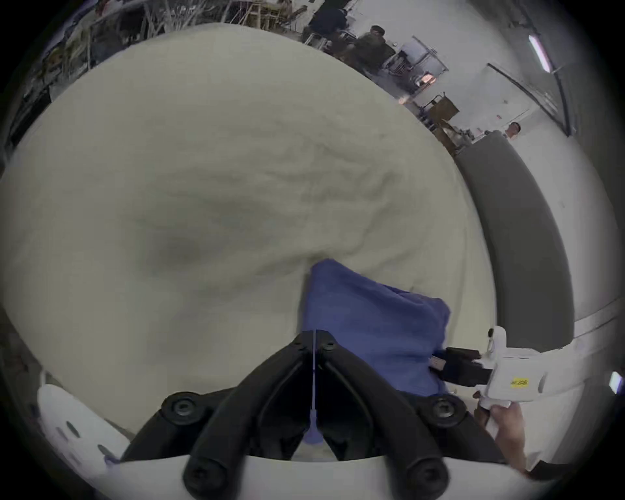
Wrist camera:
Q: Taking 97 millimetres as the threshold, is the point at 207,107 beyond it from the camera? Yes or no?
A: yes
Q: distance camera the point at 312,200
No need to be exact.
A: roughly 229 millimetres
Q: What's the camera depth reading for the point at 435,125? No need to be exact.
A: roughly 3532 millimetres
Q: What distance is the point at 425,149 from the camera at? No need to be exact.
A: roughly 632 millimetres
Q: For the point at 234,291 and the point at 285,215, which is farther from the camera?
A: the point at 285,215
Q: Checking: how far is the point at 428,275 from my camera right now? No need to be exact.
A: roughly 313 millimetres
